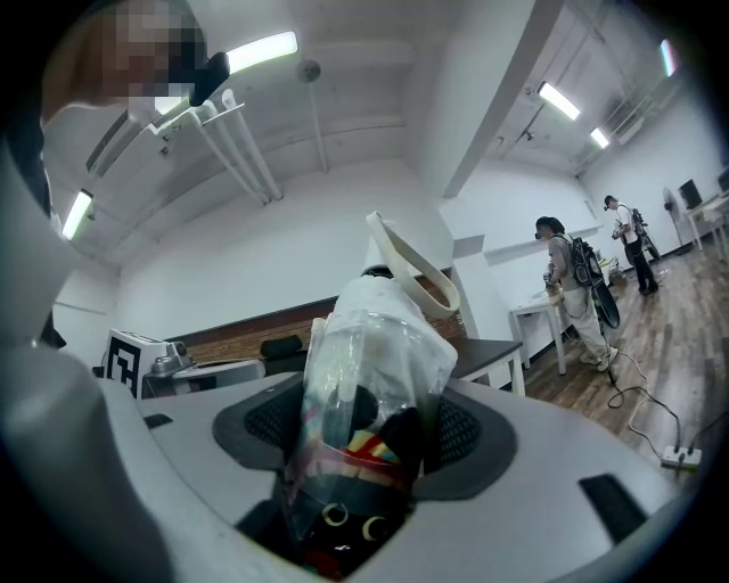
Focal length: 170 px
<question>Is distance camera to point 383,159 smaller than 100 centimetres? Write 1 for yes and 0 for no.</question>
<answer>0</answer>
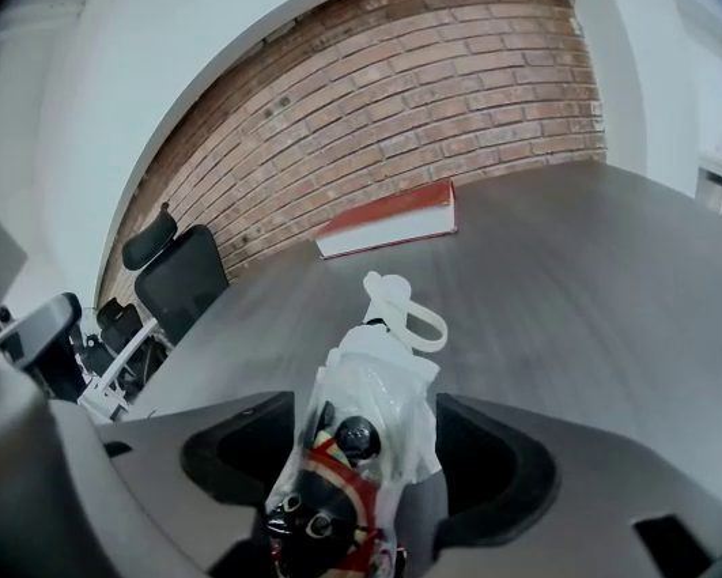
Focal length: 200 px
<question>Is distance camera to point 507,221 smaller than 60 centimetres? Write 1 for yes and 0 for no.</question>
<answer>1</answer>
